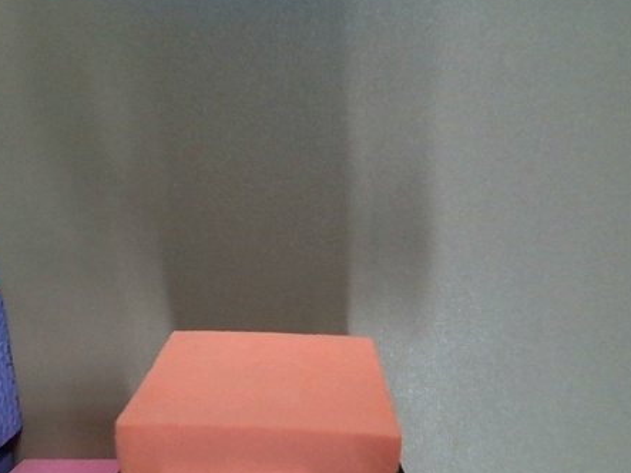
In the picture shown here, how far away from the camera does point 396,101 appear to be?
0.656 feet

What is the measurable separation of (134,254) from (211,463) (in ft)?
0.384

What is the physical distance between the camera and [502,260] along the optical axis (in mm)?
205

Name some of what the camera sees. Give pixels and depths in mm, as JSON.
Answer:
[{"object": "orange block", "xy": [258, 445], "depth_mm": 114}]

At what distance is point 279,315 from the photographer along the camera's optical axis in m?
0.212

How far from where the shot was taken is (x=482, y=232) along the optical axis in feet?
0.668

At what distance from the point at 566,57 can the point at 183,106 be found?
0.138 m

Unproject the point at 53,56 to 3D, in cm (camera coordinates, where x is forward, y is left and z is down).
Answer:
(20.5, 9.8, -6.8)

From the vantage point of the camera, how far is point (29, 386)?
0.221 metres

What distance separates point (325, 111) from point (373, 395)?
10.9cm

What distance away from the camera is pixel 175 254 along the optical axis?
21.1cm

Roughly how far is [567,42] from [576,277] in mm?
83

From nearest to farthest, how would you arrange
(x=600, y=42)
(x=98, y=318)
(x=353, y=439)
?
(x=353, y=439), (x=600, y=42), (x=98, y=318)

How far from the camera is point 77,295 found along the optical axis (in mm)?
216

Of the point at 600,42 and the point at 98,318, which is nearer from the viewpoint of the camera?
the point at 600,42

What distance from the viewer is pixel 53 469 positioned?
0.714 feet

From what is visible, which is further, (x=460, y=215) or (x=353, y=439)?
(x=460, y=215)

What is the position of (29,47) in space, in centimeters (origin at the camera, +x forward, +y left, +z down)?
(20.5, 10.8, -7.1)
